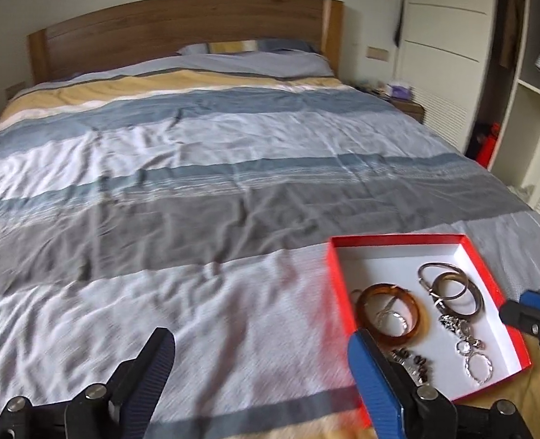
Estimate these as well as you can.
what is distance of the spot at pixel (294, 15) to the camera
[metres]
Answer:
Roughly 1.427 m.
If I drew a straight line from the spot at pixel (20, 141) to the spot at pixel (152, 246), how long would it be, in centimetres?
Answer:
They're about 88.0 cm apart.
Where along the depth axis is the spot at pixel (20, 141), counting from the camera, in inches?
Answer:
It's 29.0 in away.
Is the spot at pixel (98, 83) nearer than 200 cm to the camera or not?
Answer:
yes
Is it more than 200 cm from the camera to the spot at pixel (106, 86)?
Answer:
no
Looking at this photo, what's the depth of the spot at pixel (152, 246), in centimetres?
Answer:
Depth: 35.6 cm.
